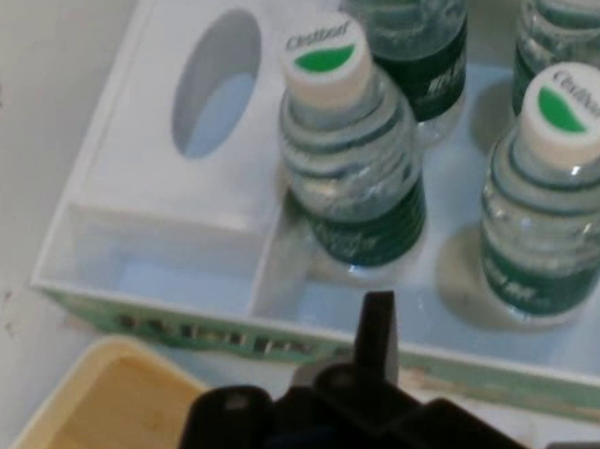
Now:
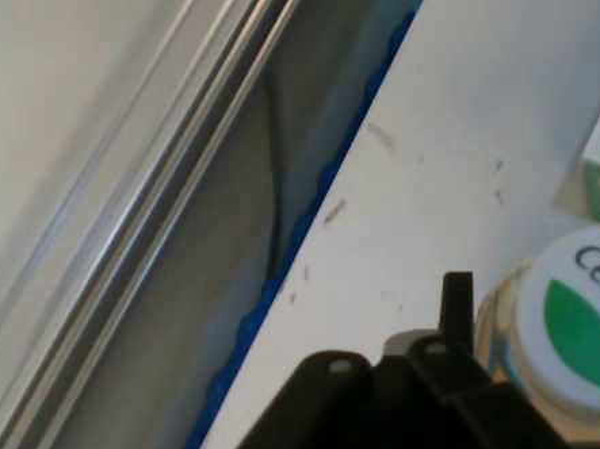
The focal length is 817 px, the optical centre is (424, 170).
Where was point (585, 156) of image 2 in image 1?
[34, 282]
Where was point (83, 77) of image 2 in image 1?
out of view
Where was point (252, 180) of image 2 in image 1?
out of view
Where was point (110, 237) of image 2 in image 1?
out of view
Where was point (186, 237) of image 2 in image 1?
out of view
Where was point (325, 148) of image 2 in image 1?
out of view
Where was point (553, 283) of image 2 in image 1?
out of view
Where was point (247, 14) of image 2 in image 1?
out of view
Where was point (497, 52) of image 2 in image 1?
out of view
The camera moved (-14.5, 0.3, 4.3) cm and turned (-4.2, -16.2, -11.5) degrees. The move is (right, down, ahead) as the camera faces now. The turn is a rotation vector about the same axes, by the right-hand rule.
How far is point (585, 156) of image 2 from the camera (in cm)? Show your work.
In image 1: (34, 282)
Lens distortion: small
With the camera's turn undone = (34, 282) rotated by (4.2, 16.2, 11.5) degrees = (283, 164)
Shift in x = 283 - 585 = -302 px
Pixels from centre = 283 - 424 = -141 px
Depth = (focal length · move right - pixels from centre · move ahead) / shift = (817 · (-14.5) - (-141) · 4.3) / (-302) = (-11846.5 - (-606.3)) / (-302) = -11240.2 / (-302) = 37.2 cm
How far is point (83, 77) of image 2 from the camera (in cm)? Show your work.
In image 1: out of view, so can't triangulate
Depth ≈ 55.4 cm
